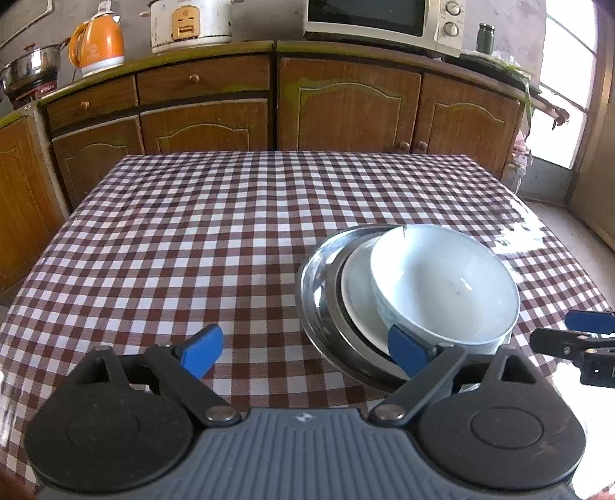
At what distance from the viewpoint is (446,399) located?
62mm

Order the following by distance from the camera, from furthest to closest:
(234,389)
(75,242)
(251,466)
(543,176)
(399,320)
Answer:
(543,176) > (75,242) > (234,389) > (399,320) > (251,466)

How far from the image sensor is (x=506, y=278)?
196 mm

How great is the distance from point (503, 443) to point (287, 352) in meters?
0.210

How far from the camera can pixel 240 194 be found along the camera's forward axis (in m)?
0.427

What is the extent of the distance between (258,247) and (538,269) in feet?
1.358

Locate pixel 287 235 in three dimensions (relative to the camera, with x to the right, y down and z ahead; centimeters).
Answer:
(-2.4, -3.3, 35.9)

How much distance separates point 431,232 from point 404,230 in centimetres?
2.9

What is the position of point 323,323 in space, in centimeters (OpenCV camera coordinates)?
(1.4, 4.9, 22.2)

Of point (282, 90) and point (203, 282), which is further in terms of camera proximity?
point (282, 90)

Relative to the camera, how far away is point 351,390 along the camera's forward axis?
0.212m

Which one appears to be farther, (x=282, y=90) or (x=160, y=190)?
(x=282, y=90)

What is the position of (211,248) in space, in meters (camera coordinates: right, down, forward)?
(-0.115, -0.015, 0.332)

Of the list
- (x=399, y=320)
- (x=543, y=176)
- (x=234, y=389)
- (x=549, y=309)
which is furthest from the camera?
(x=543, y=176)

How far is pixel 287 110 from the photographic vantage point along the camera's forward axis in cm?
66.0

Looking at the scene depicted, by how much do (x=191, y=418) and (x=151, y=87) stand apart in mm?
809

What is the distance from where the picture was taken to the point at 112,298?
262 mm

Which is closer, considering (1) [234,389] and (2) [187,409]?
(2) [187,409]

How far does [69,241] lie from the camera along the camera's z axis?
313mm

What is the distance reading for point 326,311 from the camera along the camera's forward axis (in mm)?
228

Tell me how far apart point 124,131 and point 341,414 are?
0.872m

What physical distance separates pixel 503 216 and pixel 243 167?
49.8 cm

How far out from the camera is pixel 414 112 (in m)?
0.667
